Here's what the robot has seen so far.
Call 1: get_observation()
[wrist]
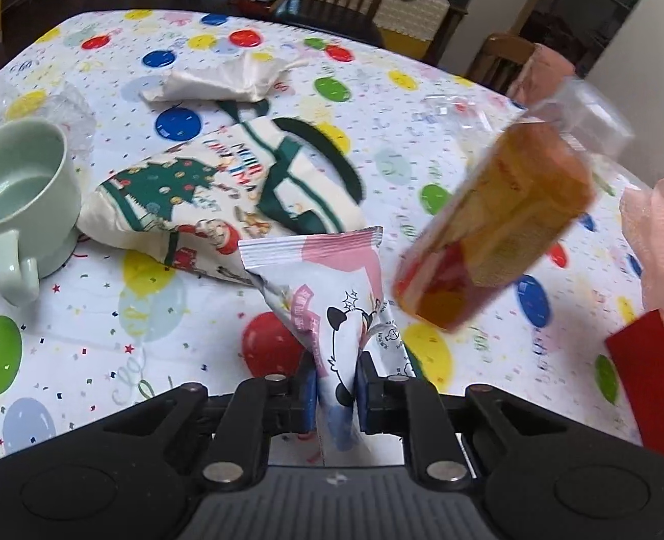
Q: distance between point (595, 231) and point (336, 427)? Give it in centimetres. Around 46.8 centimeters
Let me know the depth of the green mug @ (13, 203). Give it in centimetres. Around 19.1 centimeters
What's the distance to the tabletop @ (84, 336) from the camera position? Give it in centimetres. Around 18.6 centimeters
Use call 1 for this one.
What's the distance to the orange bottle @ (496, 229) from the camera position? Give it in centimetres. Around 18.4 centimeters
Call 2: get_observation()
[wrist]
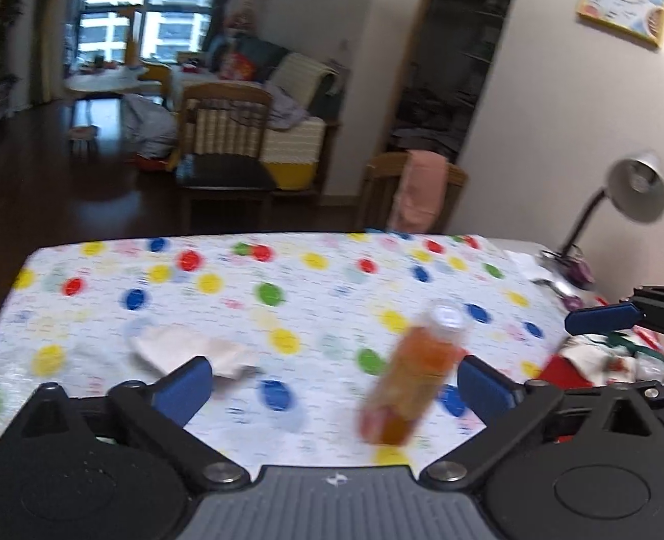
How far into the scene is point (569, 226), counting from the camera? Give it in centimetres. Around 94.7 centimeters
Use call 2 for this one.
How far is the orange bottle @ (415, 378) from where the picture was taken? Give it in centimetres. Around 32.9 centimeters
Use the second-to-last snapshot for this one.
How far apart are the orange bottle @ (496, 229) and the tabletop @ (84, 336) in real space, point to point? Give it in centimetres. Around 23.6 centimeters
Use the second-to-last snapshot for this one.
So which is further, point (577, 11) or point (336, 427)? Point (577, 11)
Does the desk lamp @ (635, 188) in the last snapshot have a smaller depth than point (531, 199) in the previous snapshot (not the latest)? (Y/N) N
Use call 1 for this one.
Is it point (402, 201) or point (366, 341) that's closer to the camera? Point (366, 341)
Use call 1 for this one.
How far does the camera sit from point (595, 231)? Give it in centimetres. Around 41.7 centimeters
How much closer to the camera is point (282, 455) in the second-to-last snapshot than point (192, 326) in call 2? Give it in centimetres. 28.7 centimeters
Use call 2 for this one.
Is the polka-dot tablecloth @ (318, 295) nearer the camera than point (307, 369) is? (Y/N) N
